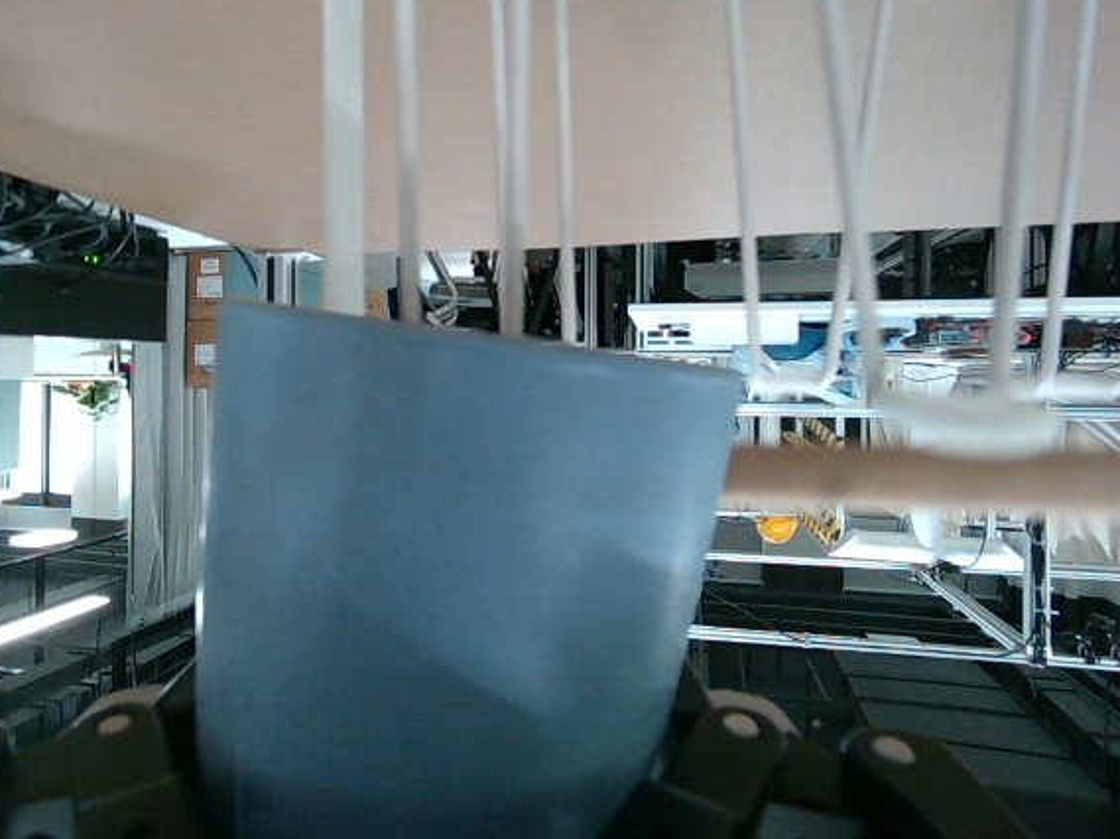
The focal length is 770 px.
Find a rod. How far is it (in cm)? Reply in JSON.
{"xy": [902, 477], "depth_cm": 14.3}
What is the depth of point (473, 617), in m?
0.095
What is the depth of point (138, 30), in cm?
33.7
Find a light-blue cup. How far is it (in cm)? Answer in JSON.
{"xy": [451, 585], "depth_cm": 9.4}
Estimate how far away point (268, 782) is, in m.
0.101
